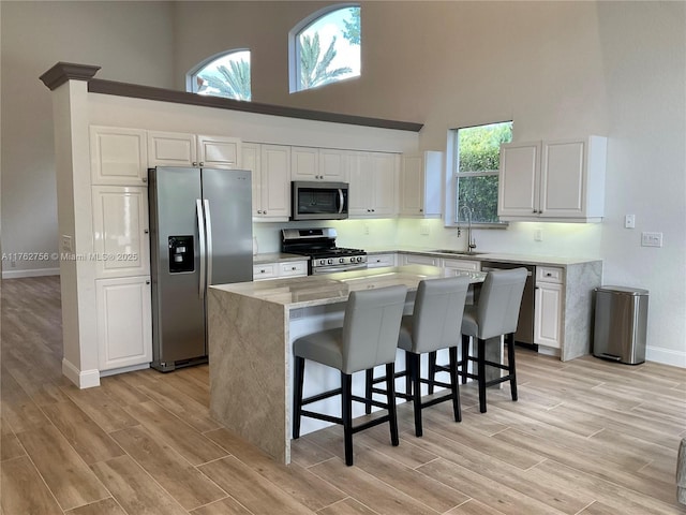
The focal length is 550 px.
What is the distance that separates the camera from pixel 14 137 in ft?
32.2

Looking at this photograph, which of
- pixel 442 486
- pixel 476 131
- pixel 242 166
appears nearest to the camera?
pixel 442 486

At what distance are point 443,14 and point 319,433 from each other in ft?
17.6

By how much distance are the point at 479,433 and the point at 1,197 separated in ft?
31.6

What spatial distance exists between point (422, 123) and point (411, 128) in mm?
162

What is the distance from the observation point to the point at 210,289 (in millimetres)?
3615

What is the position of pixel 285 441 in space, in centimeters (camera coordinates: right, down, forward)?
(-32, 103, 309)

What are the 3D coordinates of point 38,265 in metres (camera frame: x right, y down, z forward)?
(-5.70, 0.15, 10.29)

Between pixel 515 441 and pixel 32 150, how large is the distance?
9.90m

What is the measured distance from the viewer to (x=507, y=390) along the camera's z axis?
438 cm

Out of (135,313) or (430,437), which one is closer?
(430,437)

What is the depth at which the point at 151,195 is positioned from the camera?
15.4 feet

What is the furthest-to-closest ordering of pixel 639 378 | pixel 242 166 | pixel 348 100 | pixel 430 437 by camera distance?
pixel 348 100 > pixel 242 166 > pixel 639 378 > pixel 430 437

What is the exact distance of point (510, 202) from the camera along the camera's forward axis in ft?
19.1

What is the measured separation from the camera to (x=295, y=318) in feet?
11.3

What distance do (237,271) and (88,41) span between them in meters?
7.83

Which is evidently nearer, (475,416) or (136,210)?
(475,416)

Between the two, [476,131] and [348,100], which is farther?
[348,100]

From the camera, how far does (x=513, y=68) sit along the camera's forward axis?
607 cm

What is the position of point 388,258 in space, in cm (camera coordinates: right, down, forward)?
(56, 1, 681)

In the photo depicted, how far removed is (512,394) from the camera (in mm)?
4117

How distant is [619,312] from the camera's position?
16.7ft

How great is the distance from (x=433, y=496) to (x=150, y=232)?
3228 mm
